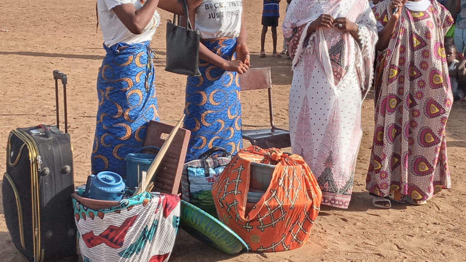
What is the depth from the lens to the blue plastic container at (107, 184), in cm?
344.3
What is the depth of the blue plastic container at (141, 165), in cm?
377.5
